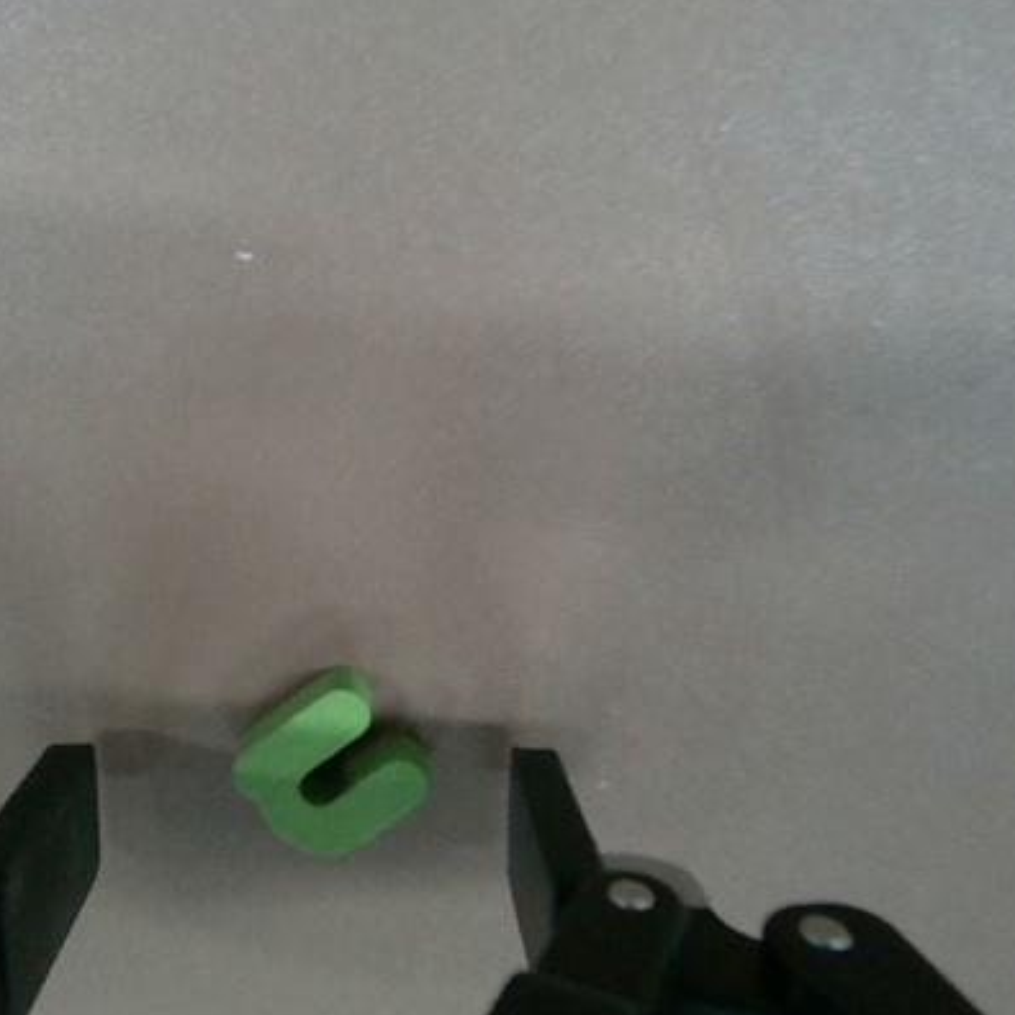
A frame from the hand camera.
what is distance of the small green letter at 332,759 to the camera approx. 15.7 centimeters
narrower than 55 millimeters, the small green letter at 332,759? yep
